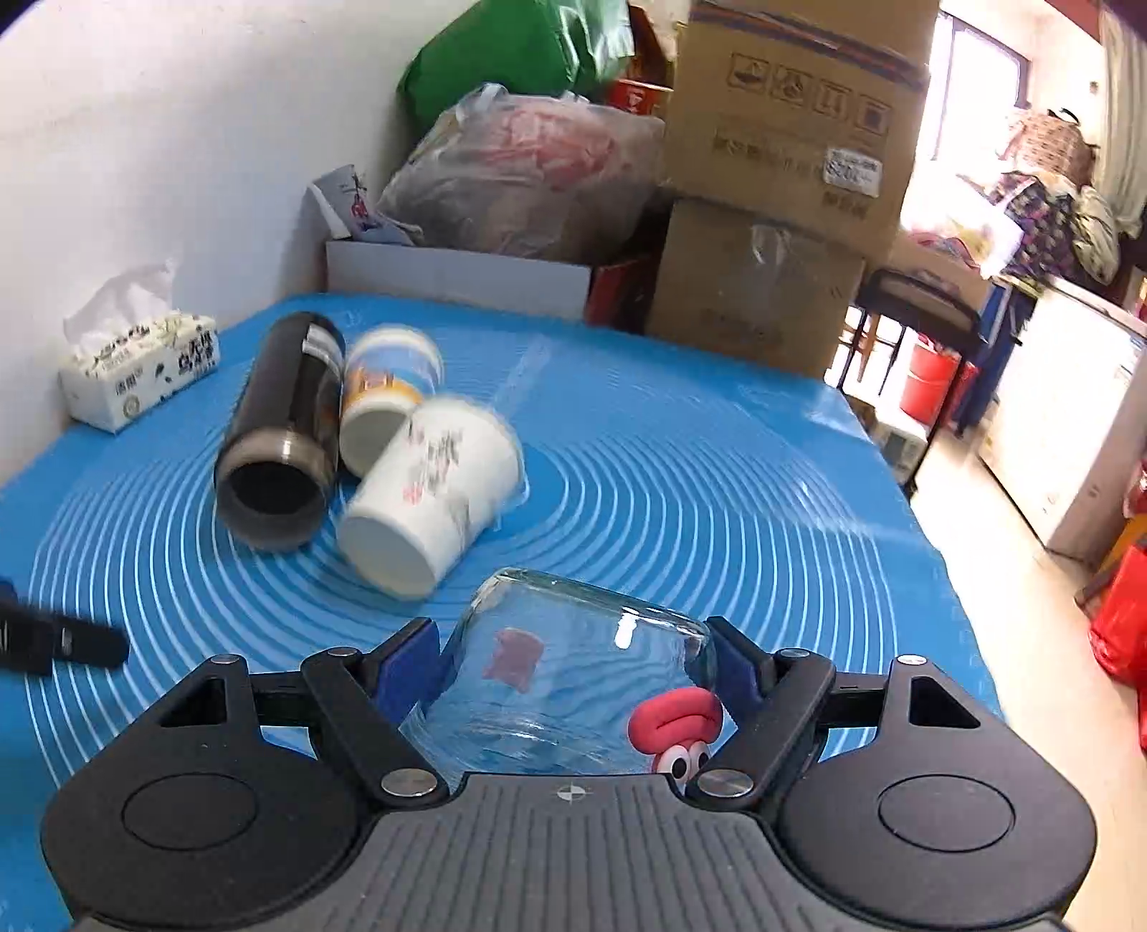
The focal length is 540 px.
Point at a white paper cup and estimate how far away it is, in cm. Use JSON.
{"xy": [448, 474], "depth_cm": 22.5}
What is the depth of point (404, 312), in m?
0.56
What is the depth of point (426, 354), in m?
0.32
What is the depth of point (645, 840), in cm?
4.8
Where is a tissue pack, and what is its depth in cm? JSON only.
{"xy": [145, 363], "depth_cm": 30.7}
